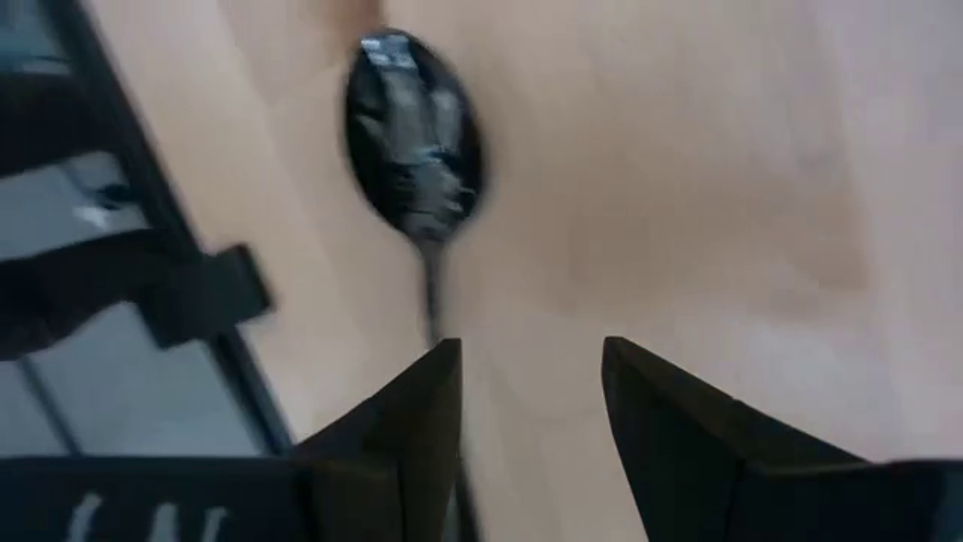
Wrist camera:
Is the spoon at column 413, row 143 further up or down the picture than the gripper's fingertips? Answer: up
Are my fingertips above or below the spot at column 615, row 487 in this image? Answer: above
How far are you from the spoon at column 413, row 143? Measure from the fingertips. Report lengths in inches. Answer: ~2.4 inches
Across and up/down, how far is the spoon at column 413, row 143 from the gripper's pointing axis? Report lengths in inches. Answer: left: 1.1 inches and up: 1.7 inches
